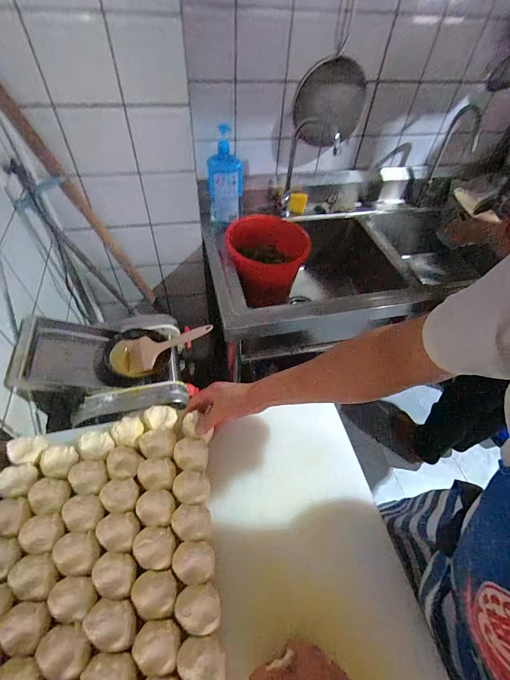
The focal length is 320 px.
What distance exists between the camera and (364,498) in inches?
22.64

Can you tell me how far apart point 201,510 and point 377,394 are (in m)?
0.318

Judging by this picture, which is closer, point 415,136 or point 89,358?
point 89,358

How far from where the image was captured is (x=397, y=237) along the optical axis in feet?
4.338

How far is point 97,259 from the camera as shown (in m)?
0.997

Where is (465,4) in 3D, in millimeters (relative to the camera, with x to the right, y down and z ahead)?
(690, -1097, 1051)

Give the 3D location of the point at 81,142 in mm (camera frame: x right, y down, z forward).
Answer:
(-418, -476, 773)

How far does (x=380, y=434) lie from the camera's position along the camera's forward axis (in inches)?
58.28

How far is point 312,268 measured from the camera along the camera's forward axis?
131.7 cm

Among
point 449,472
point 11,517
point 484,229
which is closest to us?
point 11,517

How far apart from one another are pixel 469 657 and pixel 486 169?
1519 mm

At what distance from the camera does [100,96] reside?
0.700 meters

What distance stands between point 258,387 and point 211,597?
29.1 centimetres

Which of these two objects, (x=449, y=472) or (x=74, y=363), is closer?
(x=74, y=363)

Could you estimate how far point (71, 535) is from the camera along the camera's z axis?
1.529 feet

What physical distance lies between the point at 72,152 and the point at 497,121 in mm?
1432

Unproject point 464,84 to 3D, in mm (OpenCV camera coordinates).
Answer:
(714, -868, 1091)

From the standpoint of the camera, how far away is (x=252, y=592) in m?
0.482

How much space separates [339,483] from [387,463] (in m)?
1.008

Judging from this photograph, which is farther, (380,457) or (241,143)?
(380,457)

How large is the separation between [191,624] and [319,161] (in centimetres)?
127.5

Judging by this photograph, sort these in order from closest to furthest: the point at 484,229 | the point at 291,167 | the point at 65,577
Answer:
the point at 65,577, the point at 484,229, the point at 291,167

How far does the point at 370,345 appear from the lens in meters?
0.457
